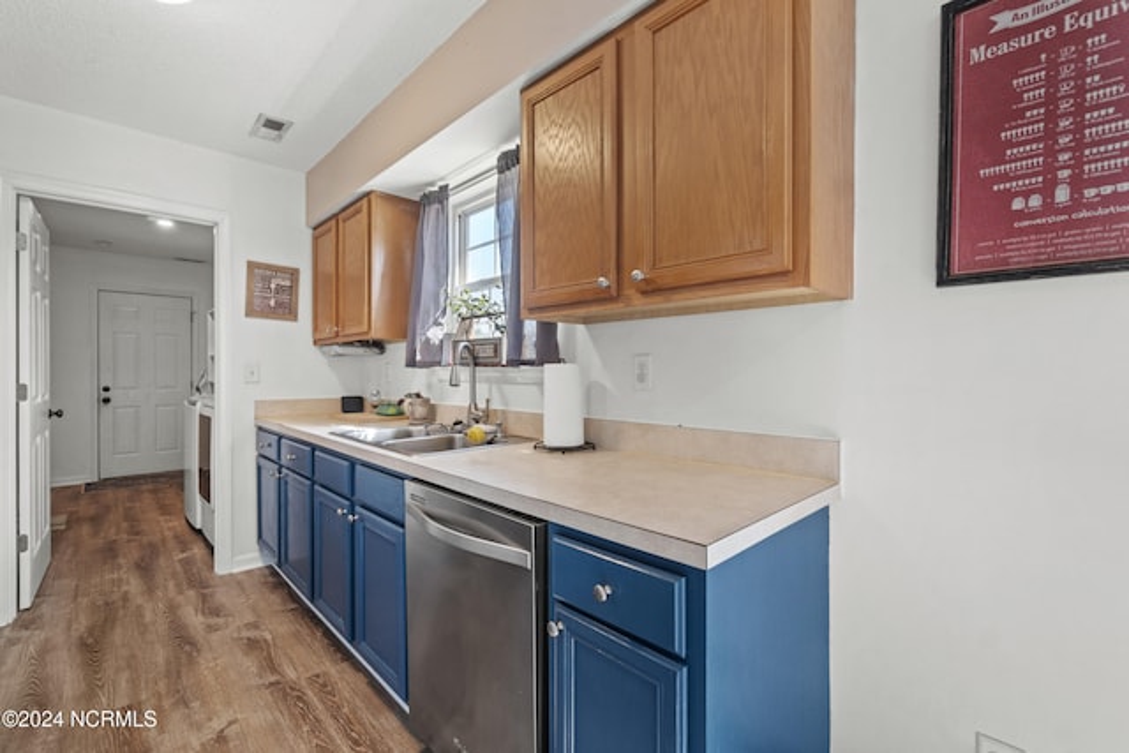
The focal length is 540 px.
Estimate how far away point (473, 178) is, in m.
2.585
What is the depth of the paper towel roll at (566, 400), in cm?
181.4
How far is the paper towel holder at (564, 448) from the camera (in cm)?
184.4
